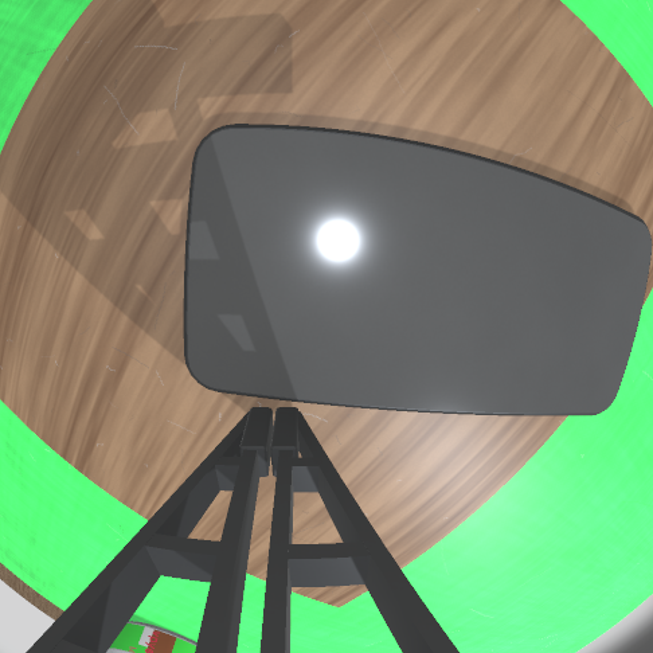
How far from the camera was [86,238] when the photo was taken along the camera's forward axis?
3.63 inches

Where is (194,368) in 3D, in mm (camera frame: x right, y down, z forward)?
(-39, 12, 95)

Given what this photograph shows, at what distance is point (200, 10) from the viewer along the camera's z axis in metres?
0.07

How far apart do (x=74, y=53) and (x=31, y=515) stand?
0.791 ft

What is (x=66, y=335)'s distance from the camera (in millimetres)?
101

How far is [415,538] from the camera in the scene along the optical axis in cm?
12.6

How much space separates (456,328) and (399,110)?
0.07m

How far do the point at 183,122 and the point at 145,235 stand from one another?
0.120 feet

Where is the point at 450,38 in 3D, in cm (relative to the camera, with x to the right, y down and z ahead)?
(4.0, -9.1, 7.7)

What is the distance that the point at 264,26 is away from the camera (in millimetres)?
76

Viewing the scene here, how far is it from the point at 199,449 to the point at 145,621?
0.637 feet

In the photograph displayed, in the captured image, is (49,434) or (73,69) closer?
(73,69)

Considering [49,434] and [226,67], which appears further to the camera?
[49,434]

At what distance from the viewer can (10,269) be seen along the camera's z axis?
0.307ft

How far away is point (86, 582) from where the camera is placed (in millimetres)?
148

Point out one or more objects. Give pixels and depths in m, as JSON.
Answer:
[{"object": "phone", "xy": [403, 277], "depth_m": 0.089}, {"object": "can", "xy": [153, 648], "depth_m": 0.138}]

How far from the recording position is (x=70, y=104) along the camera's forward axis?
0.258ft

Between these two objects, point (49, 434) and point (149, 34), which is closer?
point (149, 34)
